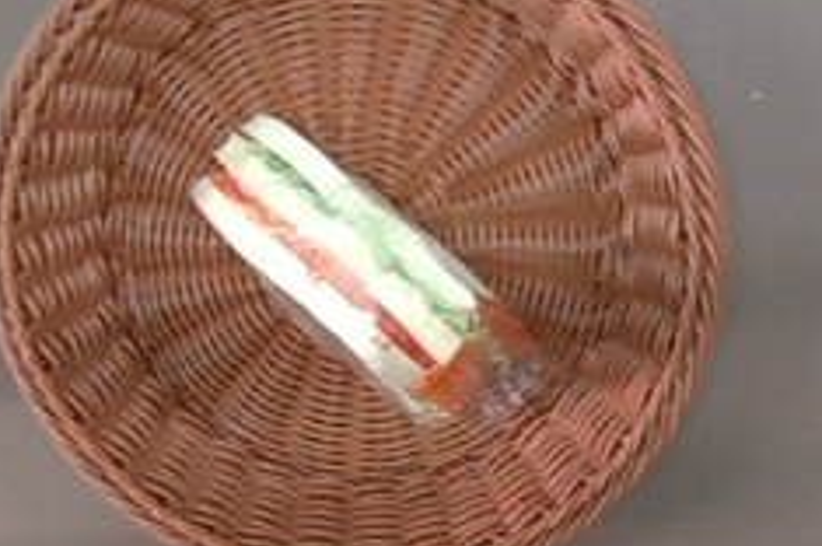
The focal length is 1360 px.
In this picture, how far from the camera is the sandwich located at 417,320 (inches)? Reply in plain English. From where the picture was taken, the sandwich located at 417,320 is about 19.0 inches away.
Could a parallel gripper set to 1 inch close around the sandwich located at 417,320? No.
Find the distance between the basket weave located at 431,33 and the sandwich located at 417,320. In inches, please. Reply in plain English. A straight line from the basket weave located at 431,33 to the sandwich located at 417,320 would be 5.7 inches long.
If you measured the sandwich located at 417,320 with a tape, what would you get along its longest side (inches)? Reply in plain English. In the real world, the longest dimension of the sandwich located at 417,320 is about 6.2 inches.
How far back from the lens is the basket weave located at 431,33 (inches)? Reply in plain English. The estimated depth of the basket weave located at 431,33 from the camera is 22.2 inches.
